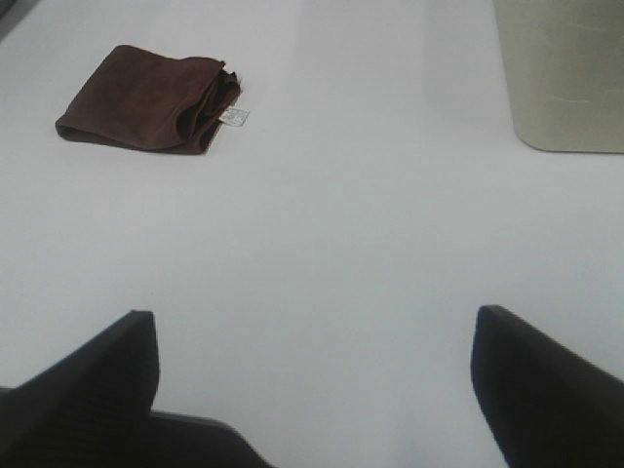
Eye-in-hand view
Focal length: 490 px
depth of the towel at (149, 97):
53 centimeters
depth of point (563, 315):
36 centimeters
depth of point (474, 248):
40 centimeters
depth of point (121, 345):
10 centimeters
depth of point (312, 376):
35 centimeters
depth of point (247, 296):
39 centimeters
